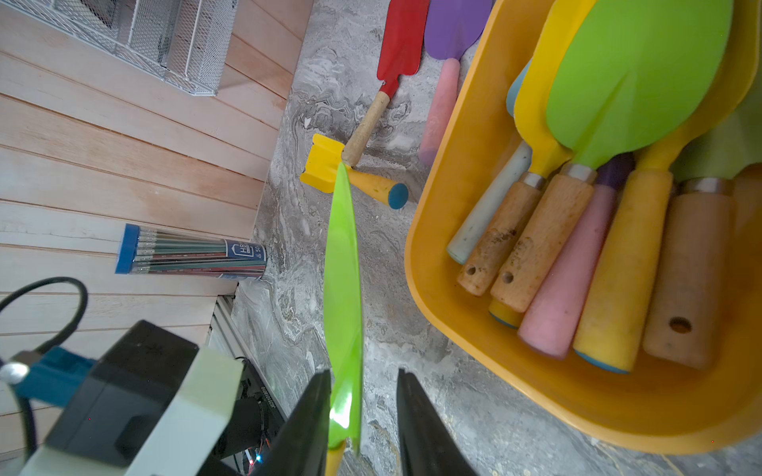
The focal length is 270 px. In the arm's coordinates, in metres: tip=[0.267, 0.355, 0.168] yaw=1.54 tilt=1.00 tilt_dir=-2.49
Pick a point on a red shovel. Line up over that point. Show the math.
Red shovel: at (406, 15)
Spot straight below the gripper: (367, 386)
Gap right in the image ≈ -0.065 m (as if seen from straight overhead; perspective puts the point's pixel right of the landing spot)
Gap up in the image ≈ 0.337 m
Image right, in the arm's axes = (cos(yaw), sin(yaw)) = (cos(1.54), sin(1.54)) = (0.031, 1.000)
Image up, in the arm's axes = (-sin(yaw), cos(yaw)) = (-1.000, 0.031)
Move = gap right × image right + gap up × image up = -0.065 × (0.031, 1.000) + 0.337 × (-1.000, 0.031) = (-0.339, -0.055) m
New position = tip + move = (0.267, 0.355) + (-0.339, -0.055) = (-0.072, 0.300) m
Length of the move = √((-0.339)² + (-0.055)²) = 0.343 m
Lined up before moving (within 0.02 m)? 0.343 ≥ 0.02, so no
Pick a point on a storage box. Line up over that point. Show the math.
Storage box: at (673, 409)
Spot straight below the gripper: (367, 386)
Gap right in the image ≈ 0.077 m
Gap up in the image ≈ -0.012 m
Image right, in the arm's axes = (cos(yaw), sin(yaw)) = (cos(1.54), sin(1.54)) = (0.031, 1.000)
Image up, in the arm's axes = (-sin(yaw), cos(yaw)) = (-1.000, 0.031)
Move = gap right × image right + gap up × image up = 0.077 × (0.031, 1.000) + (-0.012) × (-1.000, 0.031) = (0.014, 0.077) m
New position = tip + move = (0.267, 0.355) + (0.014, 0.077) = (0.281, 0.432) m
Length of the move = √(0.014² + 0.077²) = 0.078 m
Lined up before moving (within 0.02 m)? 0.078 ≥ 0.02, so no
